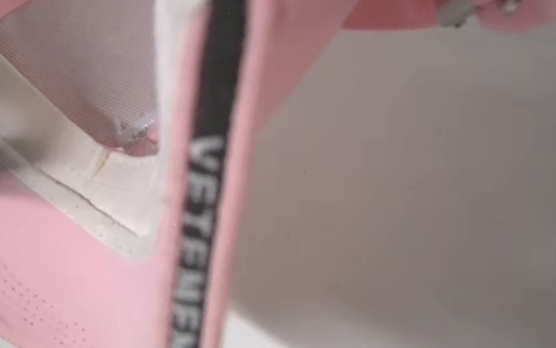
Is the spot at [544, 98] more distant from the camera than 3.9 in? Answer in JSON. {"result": true}
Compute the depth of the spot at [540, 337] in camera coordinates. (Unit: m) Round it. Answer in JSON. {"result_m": 0.17}
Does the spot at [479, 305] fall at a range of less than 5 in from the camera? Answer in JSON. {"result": false}
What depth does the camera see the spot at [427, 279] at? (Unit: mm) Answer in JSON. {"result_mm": 192}
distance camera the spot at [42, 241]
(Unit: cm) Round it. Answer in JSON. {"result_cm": 14}
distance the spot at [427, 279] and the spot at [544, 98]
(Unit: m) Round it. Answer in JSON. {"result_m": 0.07}
